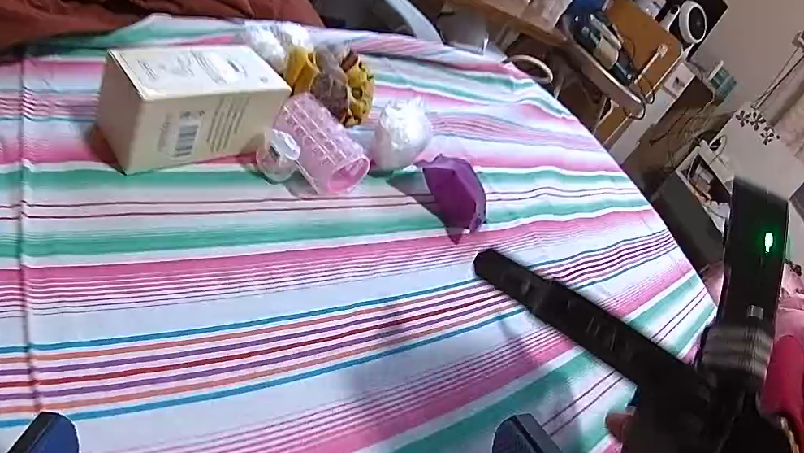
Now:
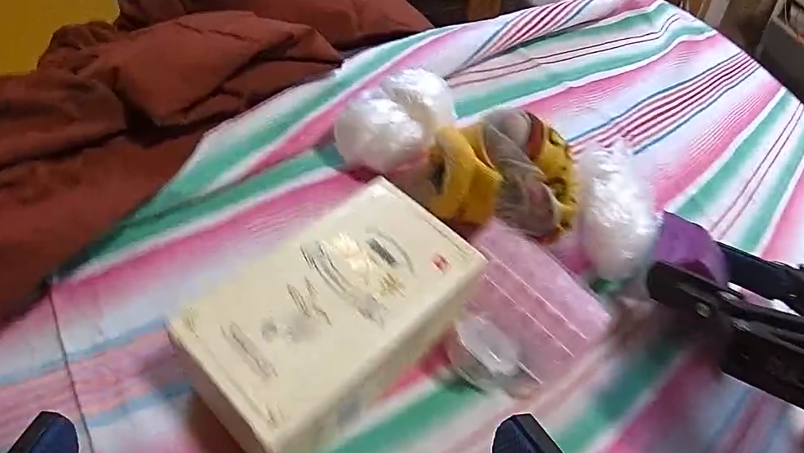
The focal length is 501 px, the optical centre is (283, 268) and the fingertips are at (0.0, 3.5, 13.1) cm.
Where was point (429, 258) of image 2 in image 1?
[258, 76]
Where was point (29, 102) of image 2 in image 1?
out of view
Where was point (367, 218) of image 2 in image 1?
[231, 53]
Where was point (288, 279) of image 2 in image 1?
[179, 56]
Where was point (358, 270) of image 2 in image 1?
[217, 66]
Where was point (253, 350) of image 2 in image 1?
[150, 69]
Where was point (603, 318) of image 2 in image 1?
[364, 157]
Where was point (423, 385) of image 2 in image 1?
[235, 166]
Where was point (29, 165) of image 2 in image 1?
out of view
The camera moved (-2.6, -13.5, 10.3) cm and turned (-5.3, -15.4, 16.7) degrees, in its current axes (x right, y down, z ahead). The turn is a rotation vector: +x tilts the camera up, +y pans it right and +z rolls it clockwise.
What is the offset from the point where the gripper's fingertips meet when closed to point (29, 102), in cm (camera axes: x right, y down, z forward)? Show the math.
Same point in image 1: out of view, so can't triangulate
Estimated depth ≈ 22.7 cm
Right of the camera ≈ -13.3 cm
Down from the camera ≈ -8.7 cm
Offset = (right, down, depth) − fingertips = (-13.3, -8.7, 22.7) − (0.0, 3.5, 13.1) = (-13.3, -12.2, 9.6) cm
Between the fingers? no
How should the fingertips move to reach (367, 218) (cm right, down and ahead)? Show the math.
Same point in image 1: (231, 53)
Lens distortion: too large to triangulate
Estimated depth ≈ 17.0 cm
Right of the camera = (x − centre x) × depth / focal length = (367 − 283) × 17.0 / 501 = 2.9 cm
Down from the camera = (y − centre y) × depth / focal length = (218 − 268) × 17.0 / 501 = -1.7 cm
Offset = (right, down, depth) − fingertips = (2.9, -1.7, 17.0) − (0.0, 3.5, 13.1) = (2.9, -5.2, 3.9) cm
Between the fingers? no
